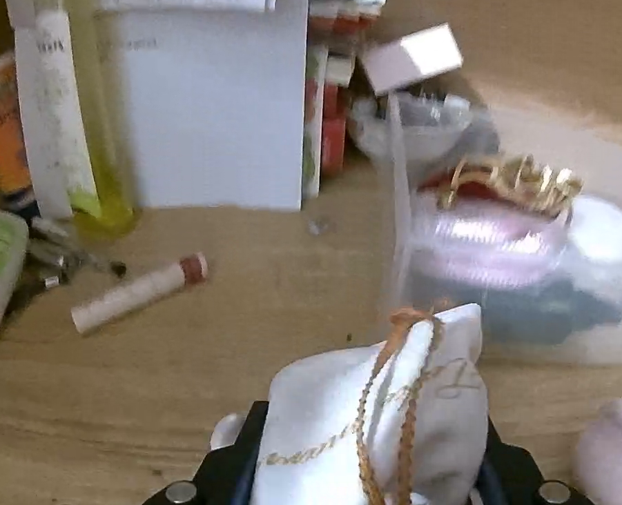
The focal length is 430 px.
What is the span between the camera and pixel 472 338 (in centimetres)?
9.9

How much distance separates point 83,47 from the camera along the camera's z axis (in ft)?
0.655

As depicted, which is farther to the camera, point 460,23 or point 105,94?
point 460,23

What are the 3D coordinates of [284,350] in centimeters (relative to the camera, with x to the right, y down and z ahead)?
(-1.3, 4.8, 20.5)

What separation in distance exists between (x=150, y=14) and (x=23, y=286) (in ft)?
0.607

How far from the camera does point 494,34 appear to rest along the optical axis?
329 mm

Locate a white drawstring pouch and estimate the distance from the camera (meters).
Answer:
[369, 466], 0.071 meters

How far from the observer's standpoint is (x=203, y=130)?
0.266m

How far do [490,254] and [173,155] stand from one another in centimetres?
21.8

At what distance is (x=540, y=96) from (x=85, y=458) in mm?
462

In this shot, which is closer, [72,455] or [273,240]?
[72,455]

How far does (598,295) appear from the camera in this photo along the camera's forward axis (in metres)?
0.156

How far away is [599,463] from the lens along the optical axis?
4.74 inches

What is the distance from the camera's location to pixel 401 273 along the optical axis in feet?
0.513

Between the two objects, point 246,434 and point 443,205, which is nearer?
point 246,434

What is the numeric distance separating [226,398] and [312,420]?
0.363 feet

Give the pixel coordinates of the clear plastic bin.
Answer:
[404,217]

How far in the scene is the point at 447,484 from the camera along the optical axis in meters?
0.074

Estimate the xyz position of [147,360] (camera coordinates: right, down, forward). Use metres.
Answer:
(-0.084, 0.052, 0.199)
